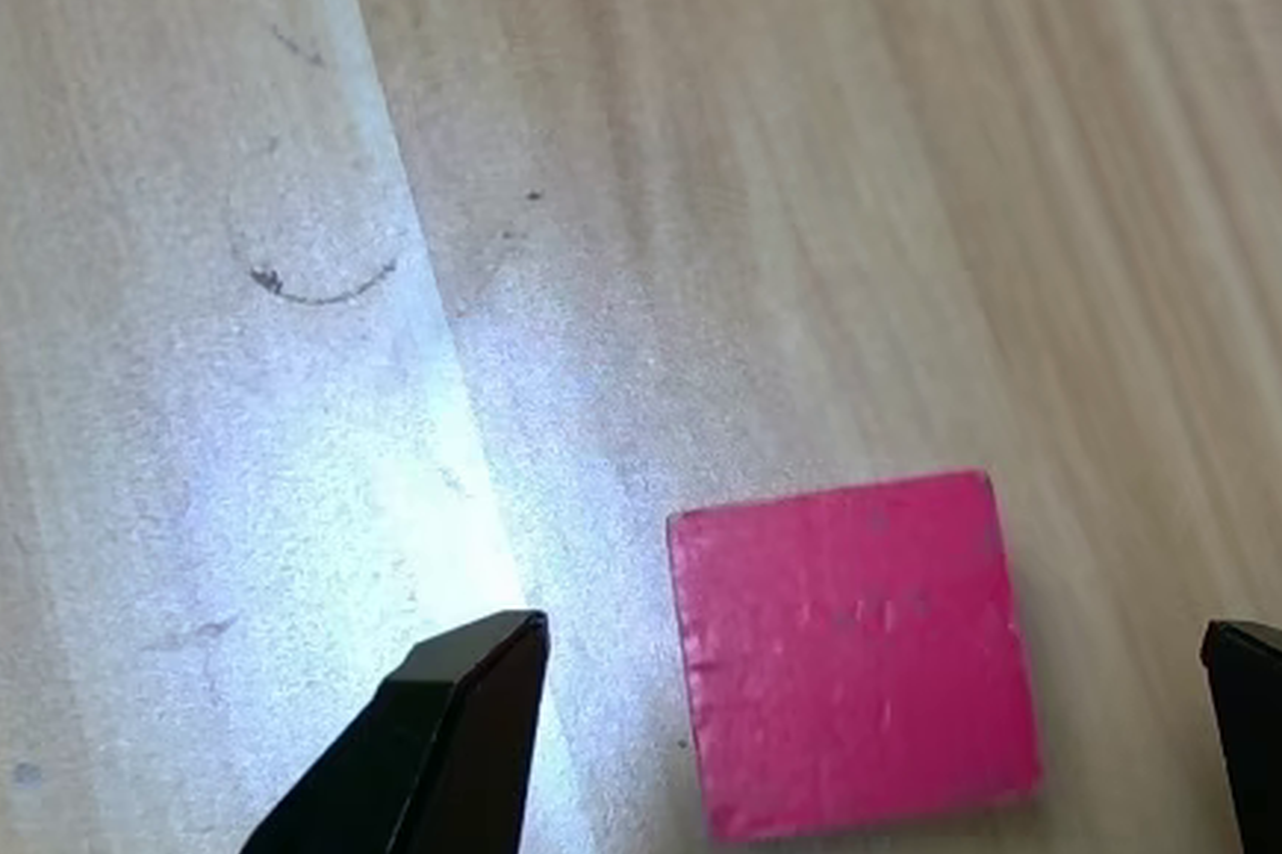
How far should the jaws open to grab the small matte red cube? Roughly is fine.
4 cm

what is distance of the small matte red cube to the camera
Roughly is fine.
14 cm

